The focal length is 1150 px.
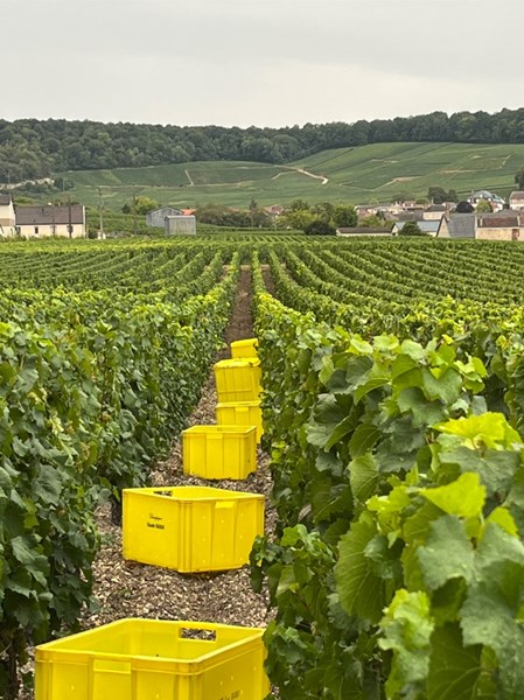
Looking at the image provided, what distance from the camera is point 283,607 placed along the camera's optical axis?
5453mm

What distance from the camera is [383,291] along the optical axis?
4600 centimetres

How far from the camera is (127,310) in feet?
54.9

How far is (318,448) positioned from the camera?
6.15 m

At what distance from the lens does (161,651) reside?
20.1ft

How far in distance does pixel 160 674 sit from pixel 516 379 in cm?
301

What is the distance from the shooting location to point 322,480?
5.77 metres

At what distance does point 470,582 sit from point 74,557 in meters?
5.79

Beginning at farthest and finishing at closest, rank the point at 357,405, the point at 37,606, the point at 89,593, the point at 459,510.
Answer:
the point at 89,593 > the point at 37,606 > the point at 357,405 > the point at 459,510

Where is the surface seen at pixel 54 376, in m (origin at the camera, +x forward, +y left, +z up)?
(8.00, 1.44, -0.18)

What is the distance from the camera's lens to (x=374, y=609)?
3.22 m

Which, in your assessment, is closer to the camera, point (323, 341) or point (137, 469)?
point (323, 341)

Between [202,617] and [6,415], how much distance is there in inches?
107

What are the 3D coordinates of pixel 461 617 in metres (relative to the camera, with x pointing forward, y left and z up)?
(1.92, -0.33, -0.45)

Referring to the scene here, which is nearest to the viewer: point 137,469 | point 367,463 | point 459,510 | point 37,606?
point 459,510

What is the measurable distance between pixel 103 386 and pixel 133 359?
4.77 feet

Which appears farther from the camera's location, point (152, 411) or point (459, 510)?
point (152, 411)

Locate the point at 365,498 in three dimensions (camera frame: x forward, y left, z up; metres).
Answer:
(4.22, -0.38, -0.55)

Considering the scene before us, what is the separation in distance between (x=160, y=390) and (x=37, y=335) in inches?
212

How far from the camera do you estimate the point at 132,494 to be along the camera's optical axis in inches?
351

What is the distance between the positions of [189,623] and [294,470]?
1.91 metres

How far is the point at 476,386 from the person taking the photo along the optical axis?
449 centimetres

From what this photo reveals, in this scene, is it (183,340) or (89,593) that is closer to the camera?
(89,593)
